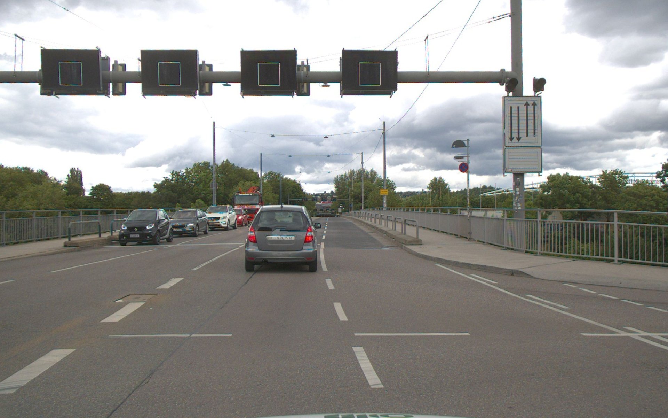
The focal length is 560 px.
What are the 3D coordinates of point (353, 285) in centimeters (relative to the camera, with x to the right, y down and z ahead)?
(28, 156, 1145)

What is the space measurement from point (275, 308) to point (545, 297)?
5101 mm

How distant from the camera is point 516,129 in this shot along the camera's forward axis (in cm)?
1836

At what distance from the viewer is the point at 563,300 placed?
10207 mm

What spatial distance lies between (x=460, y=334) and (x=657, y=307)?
4397 millimetres

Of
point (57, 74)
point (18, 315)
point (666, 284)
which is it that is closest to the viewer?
point (18, 315)

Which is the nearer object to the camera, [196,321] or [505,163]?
[196,321]

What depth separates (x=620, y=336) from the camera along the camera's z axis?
7237 mm

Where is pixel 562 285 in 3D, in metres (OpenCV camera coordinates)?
(4.77, 1.63, 12.00)

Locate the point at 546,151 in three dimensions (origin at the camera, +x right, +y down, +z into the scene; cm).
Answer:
(661, -166, 1797)

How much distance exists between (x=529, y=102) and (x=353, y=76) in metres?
5.83

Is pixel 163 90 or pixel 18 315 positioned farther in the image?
pixel 163 90

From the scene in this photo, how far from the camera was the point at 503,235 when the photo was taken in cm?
1921

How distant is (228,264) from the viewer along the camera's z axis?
15374 millimetres

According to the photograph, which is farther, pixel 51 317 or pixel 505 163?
pixel 505 163

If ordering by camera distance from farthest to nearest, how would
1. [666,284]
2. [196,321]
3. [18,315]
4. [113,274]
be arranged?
[113,274]
[666,284]
[18,315]
[196,321]

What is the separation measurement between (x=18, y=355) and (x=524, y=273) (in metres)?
10.8

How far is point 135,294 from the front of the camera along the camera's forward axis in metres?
10.3

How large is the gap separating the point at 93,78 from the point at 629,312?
16378 mm

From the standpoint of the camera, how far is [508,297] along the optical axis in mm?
10276

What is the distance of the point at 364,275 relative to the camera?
13.3 meters

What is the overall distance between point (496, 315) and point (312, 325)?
114 inches

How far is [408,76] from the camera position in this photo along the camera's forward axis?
18507mm
